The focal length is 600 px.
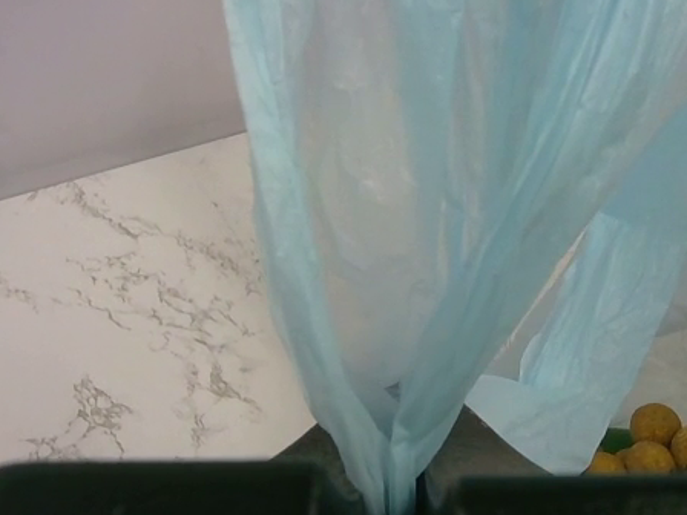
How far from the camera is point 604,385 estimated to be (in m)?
0.149

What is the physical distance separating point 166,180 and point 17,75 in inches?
5.56

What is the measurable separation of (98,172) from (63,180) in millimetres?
31

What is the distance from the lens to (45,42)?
0.522 metres

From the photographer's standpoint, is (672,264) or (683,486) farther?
(672,264)

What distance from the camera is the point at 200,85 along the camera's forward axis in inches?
24.16

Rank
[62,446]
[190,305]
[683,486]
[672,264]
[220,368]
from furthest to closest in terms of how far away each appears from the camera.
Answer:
[190,305] → [220,368] → [62,446] → [672,264] → [683,486]

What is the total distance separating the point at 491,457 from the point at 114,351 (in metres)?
0.426

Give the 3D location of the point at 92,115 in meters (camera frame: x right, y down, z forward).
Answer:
(-0.228, -0.129, 0.582)

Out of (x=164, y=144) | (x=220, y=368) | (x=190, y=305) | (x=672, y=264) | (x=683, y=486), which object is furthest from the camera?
(x=164, y=144)

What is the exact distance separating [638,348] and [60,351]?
422 mm

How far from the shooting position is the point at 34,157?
58.1 cm

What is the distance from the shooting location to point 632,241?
14.5 centimetres

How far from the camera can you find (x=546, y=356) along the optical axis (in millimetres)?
149

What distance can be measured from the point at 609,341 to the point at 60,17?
517mm

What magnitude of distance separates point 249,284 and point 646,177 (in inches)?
15.62

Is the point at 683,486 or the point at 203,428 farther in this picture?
the point at 203,428

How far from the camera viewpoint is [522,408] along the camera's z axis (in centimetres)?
14.6

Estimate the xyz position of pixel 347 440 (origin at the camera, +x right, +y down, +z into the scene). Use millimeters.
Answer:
(1, 27, 88)

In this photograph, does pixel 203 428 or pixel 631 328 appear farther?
pixel 203 428

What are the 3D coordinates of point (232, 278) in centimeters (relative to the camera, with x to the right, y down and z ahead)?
(-9.1, 1.8, 51.0)

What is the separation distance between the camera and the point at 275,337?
1.543 feet

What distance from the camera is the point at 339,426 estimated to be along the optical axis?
0.094 meters
